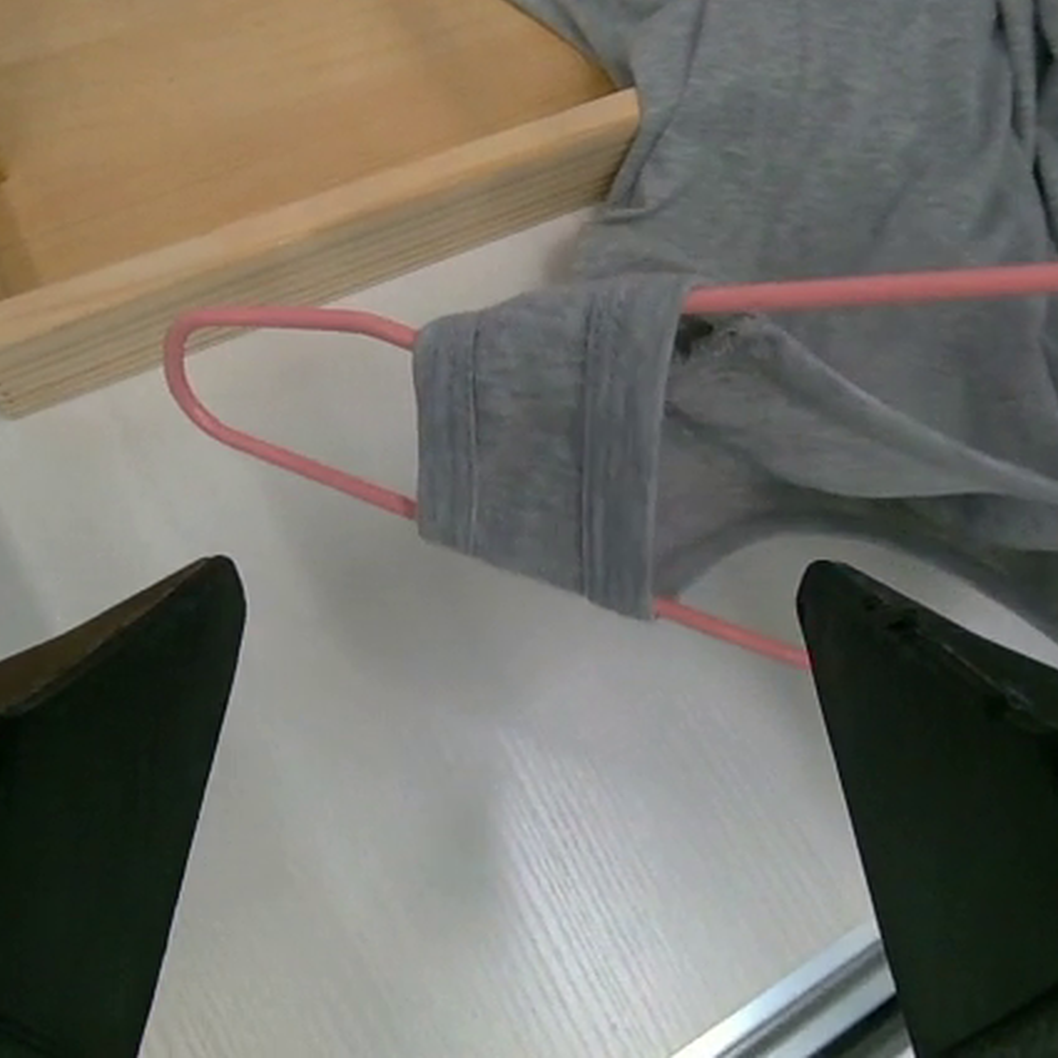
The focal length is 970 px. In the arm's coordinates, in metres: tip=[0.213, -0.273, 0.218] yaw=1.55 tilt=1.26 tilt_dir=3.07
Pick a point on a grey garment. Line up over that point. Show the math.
Grey garment: at (850, 43)
Spot straight below the gripper: (435, 747)
Error right in the picture ≈ 0.157 m
Error up in the picture ≈ 0.285 m
Picture right, in the arm's axes = (cos(yaw), sin(yaw)) = (cos(1.55), sin(1.55)) = (0.021, 1.000)
Picture up, in the arm's axes = (-sin(yaw), cos(yaw)) = (-1.000, 0.021)
Move = error right × picture right + error up × picture up = 0.157 × (0.021, 1.000) + 0.285 × (-1.000, 0.021) = (-0.282, 0.163) m
Target = tip + move = (0.213, -0.273) + (-0.282, 0.163) = (-0.069, -0.110) m
Length of the move = √((-0.282)² + 0.163²) = 0.326 m
Lined up already (within 0.02 m)? 0.326 ≥ 0.02, so no
